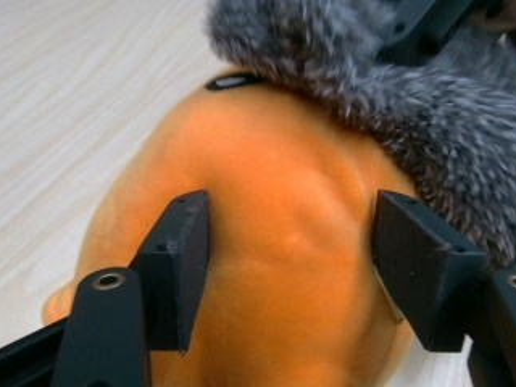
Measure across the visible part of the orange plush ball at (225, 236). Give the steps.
Real size ≈ 9.7 cm
Edges: (121, 176), (407, 343)
Size in the image = √((407 − 121)² + (343 − 176)²) = 331 px
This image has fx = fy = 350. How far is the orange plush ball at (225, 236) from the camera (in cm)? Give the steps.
Distance = focal length × real size ÷ size in the image = 350 × 9.7 ÷ 331 = 10.3 cm
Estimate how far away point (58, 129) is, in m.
0.247
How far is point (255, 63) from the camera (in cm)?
10.9
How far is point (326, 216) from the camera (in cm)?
9.9
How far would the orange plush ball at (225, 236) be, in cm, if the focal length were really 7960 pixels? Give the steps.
Distance = focal length × real size ÷ size in the image = 7960 × 9.7 ÷ 331 = 233.3 cm
